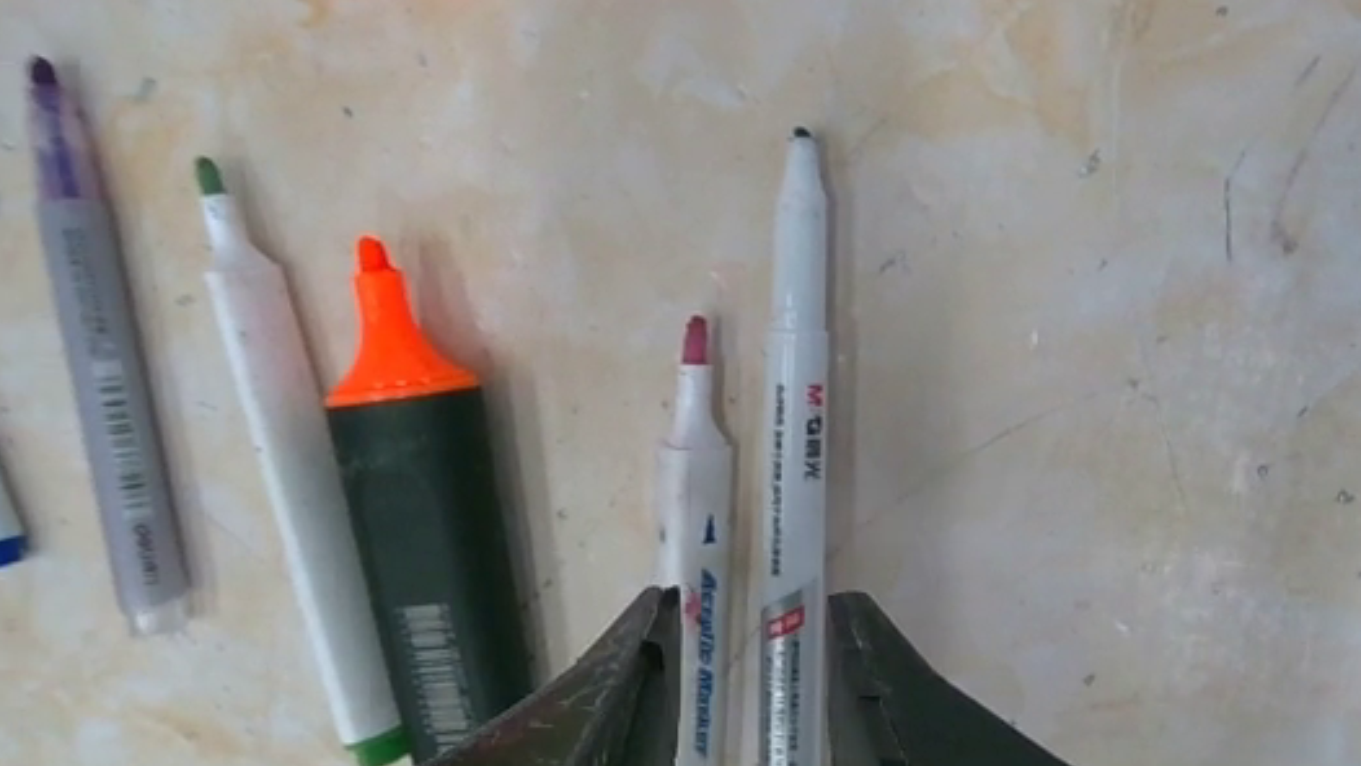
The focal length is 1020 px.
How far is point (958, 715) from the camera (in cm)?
9.5
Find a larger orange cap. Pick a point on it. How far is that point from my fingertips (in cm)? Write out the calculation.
Where the fingertips would meet: at (758, 614), depth: about 14.9 cm
Larger orange cap: at (402, 366), depth: about 16.6 cm
Forward = object depth - fingertip depth = 16.6 - 14.9 = 1.7 cm
Right of the fingertips: about -5.9 cm
Down from the fingertips: about -3.8 cm
Total distance = sqrt(forward^2 + right^2 + down^2) = sqrt(1.7^2 + (-5.9)^2 + (-3.8)^2) = 7.2 cm
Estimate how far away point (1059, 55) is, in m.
0.15
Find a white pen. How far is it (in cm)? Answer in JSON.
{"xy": [798, 340], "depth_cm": 16.6}
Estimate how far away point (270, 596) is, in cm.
19.3
